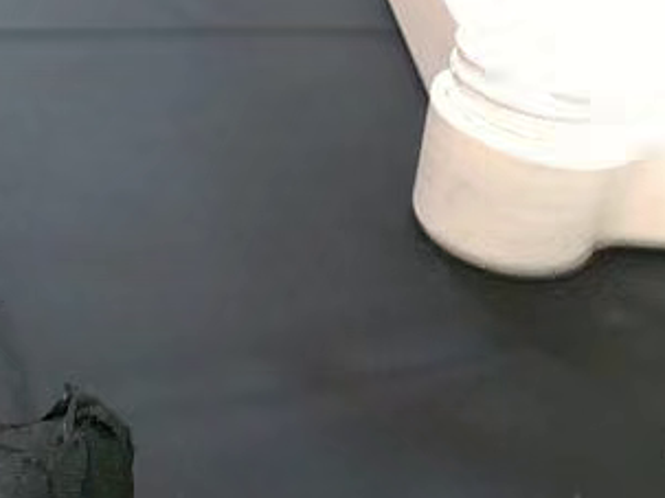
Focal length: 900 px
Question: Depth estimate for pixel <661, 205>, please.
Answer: 10.1in

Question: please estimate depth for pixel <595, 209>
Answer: 9.6in

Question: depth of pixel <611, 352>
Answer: 9.0in

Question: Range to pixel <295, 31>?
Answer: 14.4in

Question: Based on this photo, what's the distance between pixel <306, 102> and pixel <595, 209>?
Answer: 4.6in

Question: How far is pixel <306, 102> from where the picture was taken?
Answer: 12.5in

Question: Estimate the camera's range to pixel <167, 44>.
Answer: 13.3in

